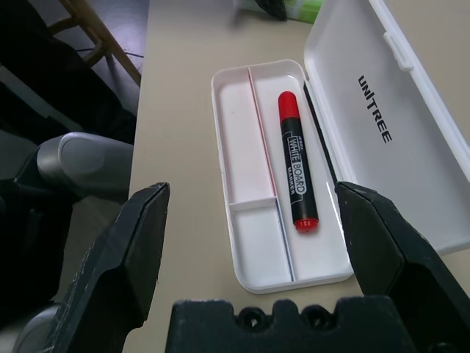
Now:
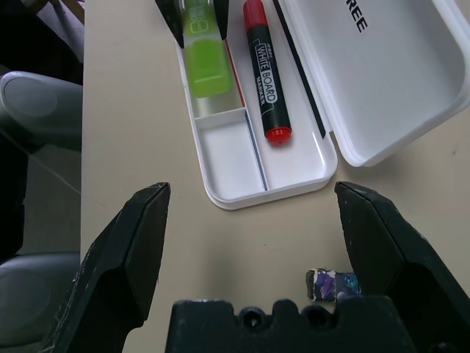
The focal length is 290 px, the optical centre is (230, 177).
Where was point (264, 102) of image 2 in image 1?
[294, 192]
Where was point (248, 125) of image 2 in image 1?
[278, 212]
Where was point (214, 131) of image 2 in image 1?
[246, 214]
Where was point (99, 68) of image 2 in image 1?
[148, 148]
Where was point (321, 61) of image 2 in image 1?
[348, 157]
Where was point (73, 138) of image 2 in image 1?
[114, 192]
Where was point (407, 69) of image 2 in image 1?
[428, 190]
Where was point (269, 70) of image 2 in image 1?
[300, 162]
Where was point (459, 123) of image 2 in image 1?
out of view
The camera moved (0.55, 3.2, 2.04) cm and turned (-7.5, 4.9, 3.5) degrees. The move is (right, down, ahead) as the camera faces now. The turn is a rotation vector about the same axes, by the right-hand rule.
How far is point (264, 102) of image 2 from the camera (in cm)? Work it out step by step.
Same point in image 1: (294, 192)
Lens distortion: small
Without the rotation = (294, 192) rotated by (7.5, -4.9, -3.5) degrees = (268, 151)
Parallax in y = 151 - 102 = 49 px
Pixels from centre = 151 - 177 = -26 px
Depth = (focal length · move down - pixels from centre · move ahead) / parallax = (290 · 3.2 - (-26) · 2.04) / 49 = (928 - (-53.04)) / 49 = 981.04 / 49 = 20.0 cm
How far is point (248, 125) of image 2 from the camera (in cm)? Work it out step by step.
Same point in image 1: (278, 212)
Lens distortion: small
Without the rotation = (278, 212) rotated by (7.5, -4.9, -3.5) degrees = (253, 172)
Parallax in y = 172 - 125 = 47 px
Pixels from centre = 172 - 177 = -5 px
Depth = (focal length · move down - pixels from centre · move ahead) / parallax = (290 · 3.2 - (-5) · 2.04) / 47 = (928 - (-10.2)) / 47 = 938.2 / 47 = 20.0 cm
